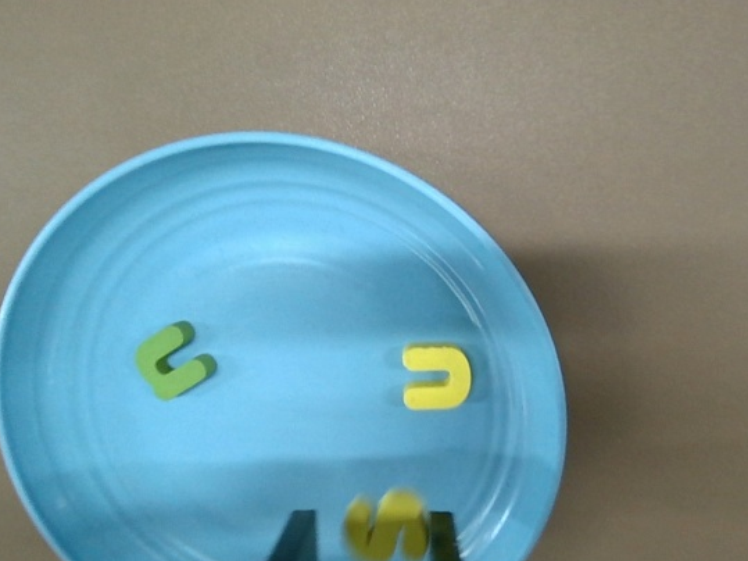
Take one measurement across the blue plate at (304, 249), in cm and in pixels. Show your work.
Actual size ≈ 19.3 cm
Edges: (6, 298), (560, 483)
Size in the image = sqrt((560 - 6)^2 + (483 - 298)^2) = 584 px
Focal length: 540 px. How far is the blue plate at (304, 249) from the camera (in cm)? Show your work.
Distance from the camera = focal length * actual size / size in the image = 540 * 19.3 / 584 = 17.8 cm
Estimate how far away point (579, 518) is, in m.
0.214
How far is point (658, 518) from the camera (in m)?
0.212
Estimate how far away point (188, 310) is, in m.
0.195
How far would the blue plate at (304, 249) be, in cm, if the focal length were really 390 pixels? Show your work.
Distance from the camera = focal length * actual size / size in the image = 390 * 19.3 / 584 = 12.9 cm
